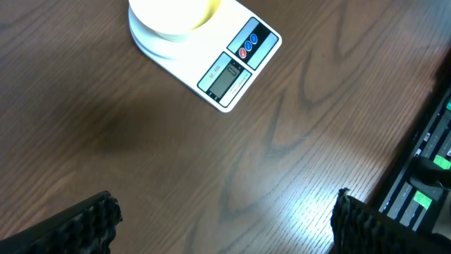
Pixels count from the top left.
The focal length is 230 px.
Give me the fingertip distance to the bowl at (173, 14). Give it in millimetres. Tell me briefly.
The straight-line distance between the gripper tips and the bowl at (173, 14) is 301 millimetres.
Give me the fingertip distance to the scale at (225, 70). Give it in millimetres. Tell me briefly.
The straight-line distance between the gripper tips and the scale at (225, 70) is 272 millimetres.
